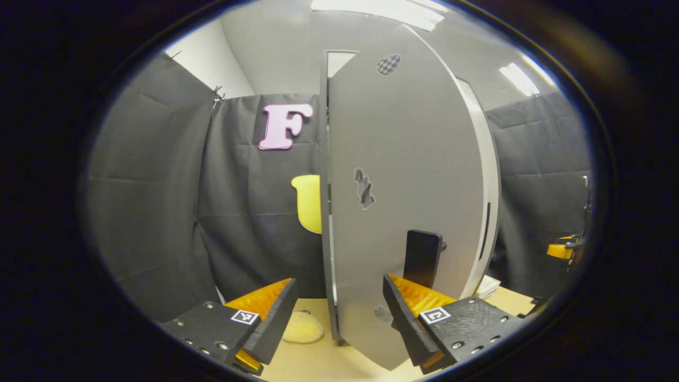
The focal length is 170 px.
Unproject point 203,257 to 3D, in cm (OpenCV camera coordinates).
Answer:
(-66.2, 35.6, 58.2)

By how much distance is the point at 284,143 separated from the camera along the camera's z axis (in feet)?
2.846

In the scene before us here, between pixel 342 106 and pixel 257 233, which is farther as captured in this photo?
pixel 257 233

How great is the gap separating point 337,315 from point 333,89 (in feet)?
2.070

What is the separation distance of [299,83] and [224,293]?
3.075 metres

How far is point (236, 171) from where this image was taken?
2.520 feet

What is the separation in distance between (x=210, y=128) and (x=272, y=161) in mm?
522

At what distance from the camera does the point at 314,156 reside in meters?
0.896

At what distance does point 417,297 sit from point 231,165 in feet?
3.135

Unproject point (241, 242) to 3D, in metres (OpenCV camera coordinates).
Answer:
(-0.479, 0.274, 0.710)

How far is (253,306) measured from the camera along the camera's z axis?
0.078 meters

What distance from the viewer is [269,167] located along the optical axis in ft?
2.710

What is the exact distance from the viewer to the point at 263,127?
85.5 cm

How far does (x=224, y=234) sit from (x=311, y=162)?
62.7cm

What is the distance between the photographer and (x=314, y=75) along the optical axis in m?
1.996

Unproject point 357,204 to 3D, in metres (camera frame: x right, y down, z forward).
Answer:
(0.030, 0.019, 0.265)

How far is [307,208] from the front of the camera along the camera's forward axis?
2.669 ft

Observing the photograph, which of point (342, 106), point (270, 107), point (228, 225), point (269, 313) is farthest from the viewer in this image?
point (270, 107)

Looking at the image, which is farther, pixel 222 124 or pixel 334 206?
pixel 222 124

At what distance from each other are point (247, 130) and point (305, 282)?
101.5cm

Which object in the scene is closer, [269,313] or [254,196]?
[269,313]

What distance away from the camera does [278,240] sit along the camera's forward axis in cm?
76.9

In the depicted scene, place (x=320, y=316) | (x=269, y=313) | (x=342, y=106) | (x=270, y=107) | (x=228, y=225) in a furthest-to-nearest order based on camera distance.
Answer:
(x=270, y=107), (x=228, y=225), (x=320, y=316), (x=342, y=106), (x=269, y=313)
